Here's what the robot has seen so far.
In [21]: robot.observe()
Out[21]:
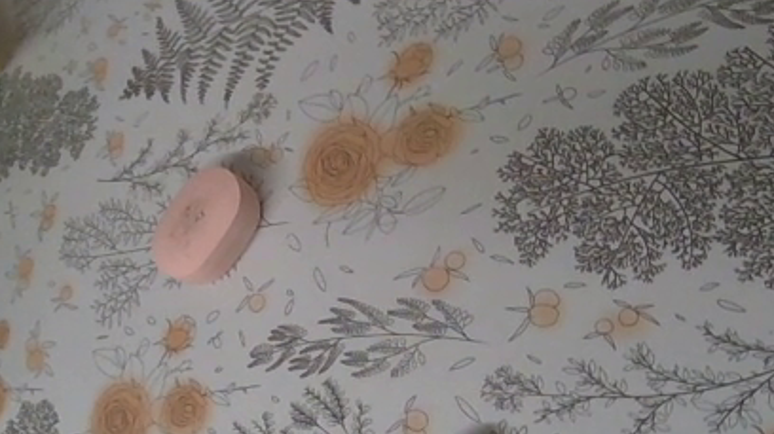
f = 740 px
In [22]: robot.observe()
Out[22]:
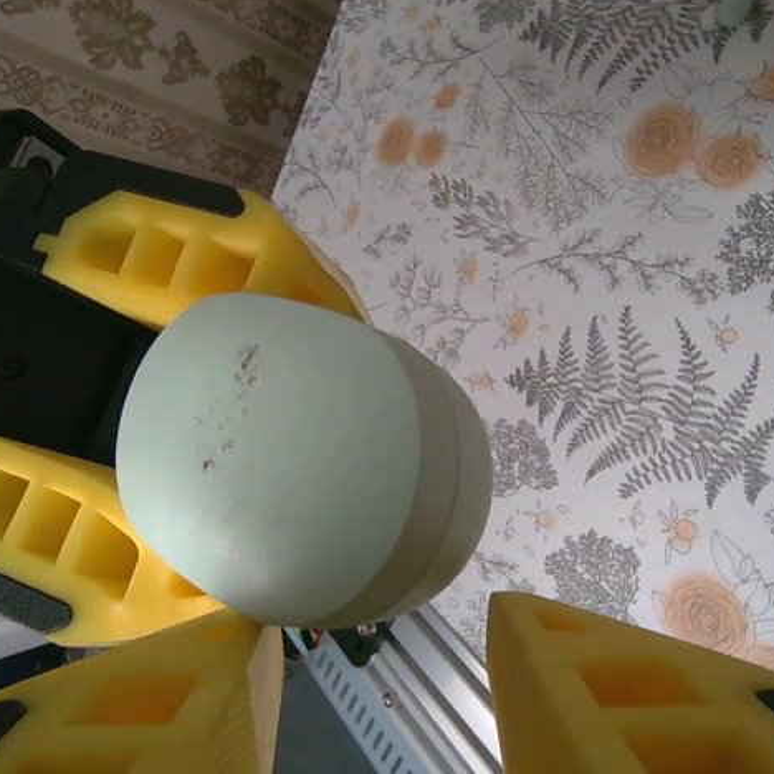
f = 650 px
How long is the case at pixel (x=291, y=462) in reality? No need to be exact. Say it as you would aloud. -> six centimetres
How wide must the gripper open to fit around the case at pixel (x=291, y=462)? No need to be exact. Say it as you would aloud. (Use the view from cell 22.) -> four centimetres
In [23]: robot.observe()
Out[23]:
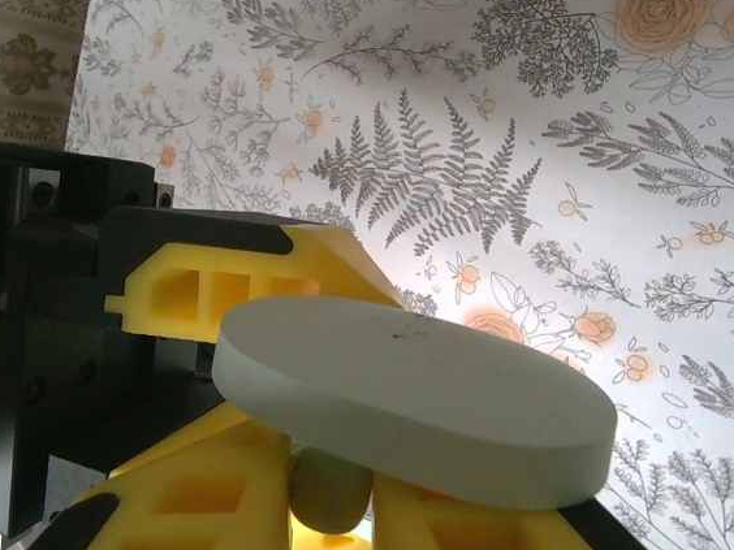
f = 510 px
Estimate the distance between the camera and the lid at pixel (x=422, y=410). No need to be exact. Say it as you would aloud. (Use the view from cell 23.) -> six centimetres
